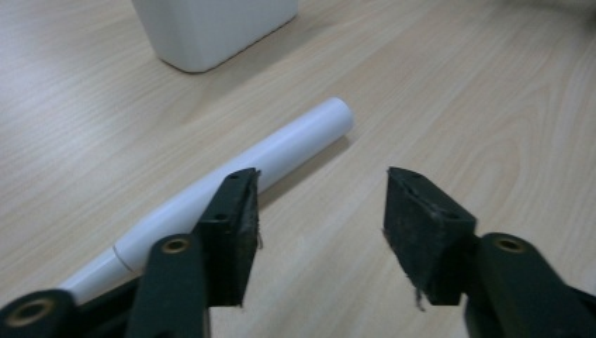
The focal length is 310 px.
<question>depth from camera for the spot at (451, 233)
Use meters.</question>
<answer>0.070</answer>
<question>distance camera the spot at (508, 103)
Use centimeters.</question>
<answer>22.7</answer>
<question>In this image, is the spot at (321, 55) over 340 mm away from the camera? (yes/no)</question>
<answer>no</answer>
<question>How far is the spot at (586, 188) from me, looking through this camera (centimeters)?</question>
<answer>17.9</answer>
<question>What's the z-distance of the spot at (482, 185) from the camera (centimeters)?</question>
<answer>18.1</answer>
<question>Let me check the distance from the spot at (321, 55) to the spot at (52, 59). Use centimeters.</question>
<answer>23.8</answer>
